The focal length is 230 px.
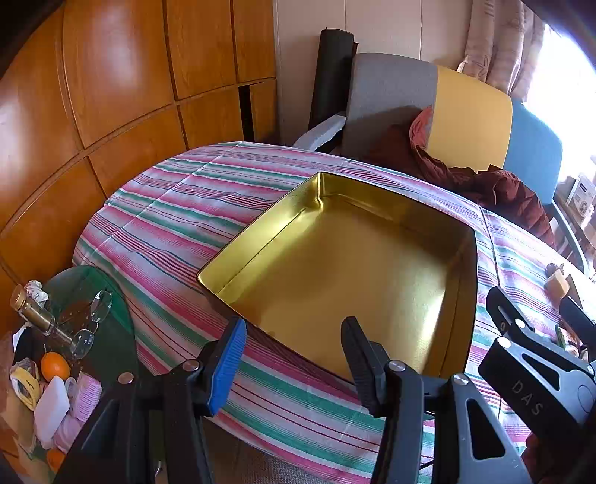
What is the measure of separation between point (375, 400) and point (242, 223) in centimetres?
33.6

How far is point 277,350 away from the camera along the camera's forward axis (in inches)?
7.79

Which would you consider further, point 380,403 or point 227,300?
point 227,300

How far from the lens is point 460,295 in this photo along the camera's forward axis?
0.782 ft

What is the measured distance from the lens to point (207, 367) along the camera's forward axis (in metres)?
0.074

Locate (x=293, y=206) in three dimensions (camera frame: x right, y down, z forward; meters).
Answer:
(0.001, -0.081, 0.345)

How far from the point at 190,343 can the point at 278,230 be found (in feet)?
0.649

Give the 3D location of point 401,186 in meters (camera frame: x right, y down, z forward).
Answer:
(0.224, -0.151, 0.416)

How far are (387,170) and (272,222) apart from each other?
33.9cm

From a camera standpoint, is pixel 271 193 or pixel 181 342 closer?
pixel 181 342

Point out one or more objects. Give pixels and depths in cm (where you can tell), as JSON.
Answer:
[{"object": "orange", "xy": [54, 365]}, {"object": "green side table", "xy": [108, 335], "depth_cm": 23.3}, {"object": "bottle", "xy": [33, 312]}, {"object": "striped tablecloth", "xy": [167, 208], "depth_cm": 41.0}, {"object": "empty gold tin box", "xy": [238, 238], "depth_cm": 26.5}]

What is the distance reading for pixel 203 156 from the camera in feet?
1.893

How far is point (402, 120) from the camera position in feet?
2.482

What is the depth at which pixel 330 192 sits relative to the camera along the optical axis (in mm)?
384

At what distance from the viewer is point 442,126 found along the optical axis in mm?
680

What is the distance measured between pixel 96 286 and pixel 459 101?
4.170 ft

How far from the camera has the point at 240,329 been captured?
0.105 m

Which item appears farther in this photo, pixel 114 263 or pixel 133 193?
pixel 133 193
